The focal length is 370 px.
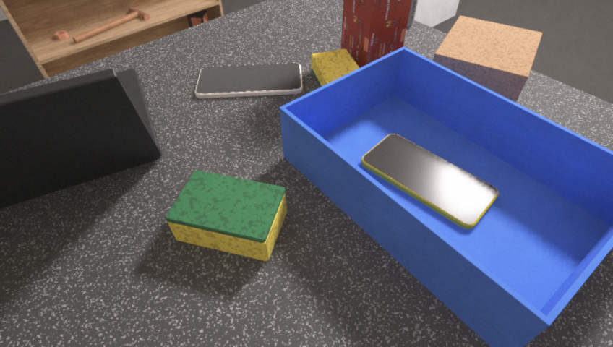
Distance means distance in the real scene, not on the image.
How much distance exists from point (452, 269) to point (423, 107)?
0.880ft

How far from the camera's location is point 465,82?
0.43m

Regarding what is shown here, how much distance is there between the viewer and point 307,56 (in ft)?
2.02

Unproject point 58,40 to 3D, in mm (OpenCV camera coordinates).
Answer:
(-950, -509, 1425)

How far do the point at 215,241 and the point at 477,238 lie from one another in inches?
10.14

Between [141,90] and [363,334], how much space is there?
0.45 metres

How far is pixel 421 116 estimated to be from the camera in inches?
19.71

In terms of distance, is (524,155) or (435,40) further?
(435,40)

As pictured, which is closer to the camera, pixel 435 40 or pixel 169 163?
pixel 169 163

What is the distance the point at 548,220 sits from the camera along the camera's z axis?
1.254 feet

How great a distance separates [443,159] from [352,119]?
0.427ft

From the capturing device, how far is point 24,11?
4.430 ft

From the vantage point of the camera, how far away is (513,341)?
0.910ft

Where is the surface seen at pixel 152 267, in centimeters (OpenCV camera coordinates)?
(-14.9, 9.0, 35.9)

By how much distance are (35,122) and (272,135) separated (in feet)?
0.85

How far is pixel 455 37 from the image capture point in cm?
53.2

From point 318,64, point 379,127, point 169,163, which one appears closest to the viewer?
point 169,163

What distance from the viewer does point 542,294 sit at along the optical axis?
12.97 inches

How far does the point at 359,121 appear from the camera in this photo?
49.6cm

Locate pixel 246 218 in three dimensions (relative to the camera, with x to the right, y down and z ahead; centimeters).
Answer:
(-5.6, 4.2, 34.7)

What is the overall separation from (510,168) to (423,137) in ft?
0.34

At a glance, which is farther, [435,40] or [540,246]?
[435,40]

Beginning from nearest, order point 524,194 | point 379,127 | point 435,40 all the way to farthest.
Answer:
point 524,194 → point 379,127 → point 435,40
